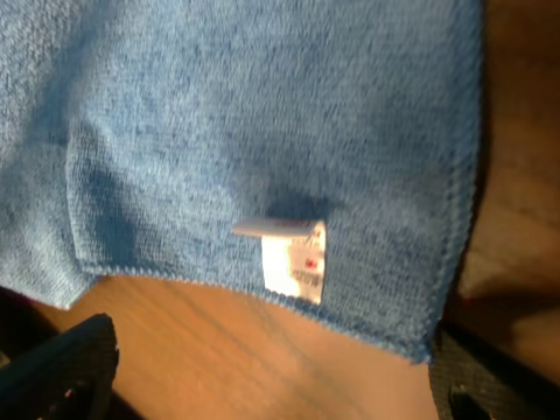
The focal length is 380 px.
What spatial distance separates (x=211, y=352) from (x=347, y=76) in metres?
0.127

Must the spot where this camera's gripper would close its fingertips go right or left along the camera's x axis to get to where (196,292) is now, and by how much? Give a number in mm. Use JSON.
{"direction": "left", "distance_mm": 30}

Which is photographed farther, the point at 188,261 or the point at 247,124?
the point at 188,261

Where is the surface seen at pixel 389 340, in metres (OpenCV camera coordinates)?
(0.028, 0.034, 0.099)

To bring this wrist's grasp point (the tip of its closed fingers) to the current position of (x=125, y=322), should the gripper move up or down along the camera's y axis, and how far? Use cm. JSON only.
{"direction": "down", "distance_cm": 2.5}

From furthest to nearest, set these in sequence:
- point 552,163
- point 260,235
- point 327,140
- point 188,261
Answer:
1. point 188,261
2. point 260,235
3. point 327,140
4. point 552,163

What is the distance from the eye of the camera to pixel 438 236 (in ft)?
0.279

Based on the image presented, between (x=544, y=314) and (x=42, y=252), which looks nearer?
(x=544, y=314)

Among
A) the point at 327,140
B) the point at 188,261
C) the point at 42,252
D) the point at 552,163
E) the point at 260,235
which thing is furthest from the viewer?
the point at 42,252

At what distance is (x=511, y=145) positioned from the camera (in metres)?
0.073

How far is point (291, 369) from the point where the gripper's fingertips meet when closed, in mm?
47

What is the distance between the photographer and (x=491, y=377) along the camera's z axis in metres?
0.069

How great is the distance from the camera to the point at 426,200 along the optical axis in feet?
0.273

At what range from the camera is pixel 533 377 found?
0.067m

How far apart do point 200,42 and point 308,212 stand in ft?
0.179

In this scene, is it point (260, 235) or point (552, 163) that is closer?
point (552, 163)

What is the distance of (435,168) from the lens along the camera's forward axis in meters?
0.080

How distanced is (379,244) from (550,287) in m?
0.035

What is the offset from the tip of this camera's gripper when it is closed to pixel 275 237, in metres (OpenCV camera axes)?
(0.002, -0.027, 0.014)

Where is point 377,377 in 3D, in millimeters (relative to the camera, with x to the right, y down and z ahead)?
(29, 50, 114)

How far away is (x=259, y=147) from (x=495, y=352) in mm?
72

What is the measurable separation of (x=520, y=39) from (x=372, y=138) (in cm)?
3.1

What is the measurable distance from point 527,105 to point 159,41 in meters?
0.094

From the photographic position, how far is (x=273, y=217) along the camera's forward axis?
110 mm

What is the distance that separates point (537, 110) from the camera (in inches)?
2.70

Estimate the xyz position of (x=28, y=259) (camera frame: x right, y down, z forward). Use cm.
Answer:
(-11.4, 2.3, 16.8)

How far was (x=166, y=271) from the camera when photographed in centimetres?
13.7
